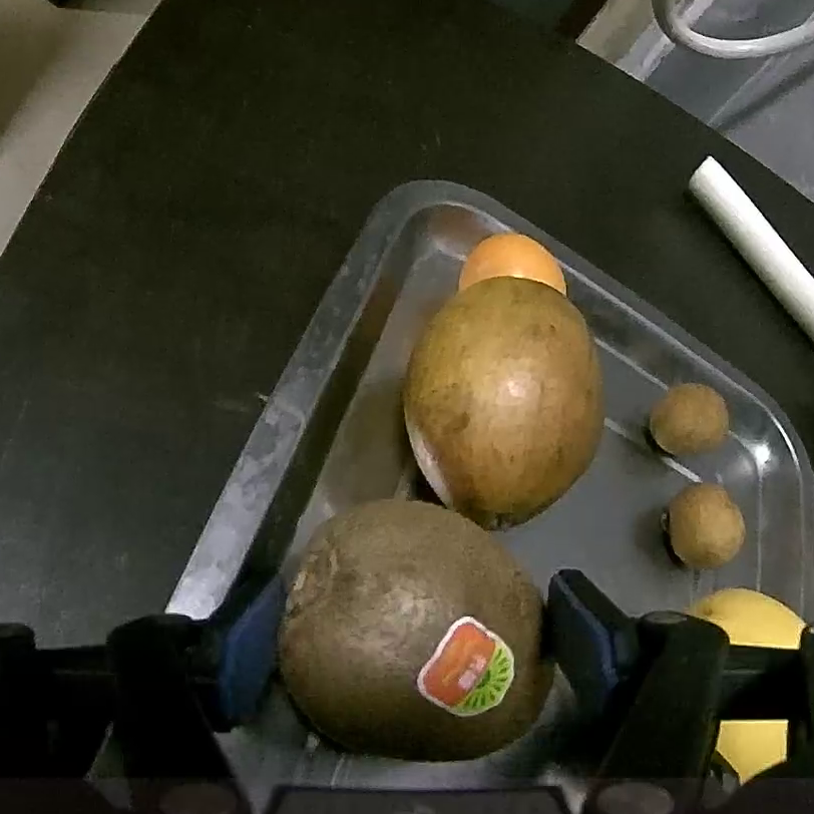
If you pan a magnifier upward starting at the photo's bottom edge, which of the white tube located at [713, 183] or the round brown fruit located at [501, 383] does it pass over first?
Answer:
The round brown fruit.
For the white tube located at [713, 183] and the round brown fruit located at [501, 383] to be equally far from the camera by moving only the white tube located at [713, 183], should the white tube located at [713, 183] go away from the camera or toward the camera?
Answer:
Toward the camera.
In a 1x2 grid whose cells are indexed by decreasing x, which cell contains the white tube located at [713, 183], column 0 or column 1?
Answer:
Column 0.
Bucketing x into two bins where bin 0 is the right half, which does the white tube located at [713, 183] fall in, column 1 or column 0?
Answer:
Column 0.
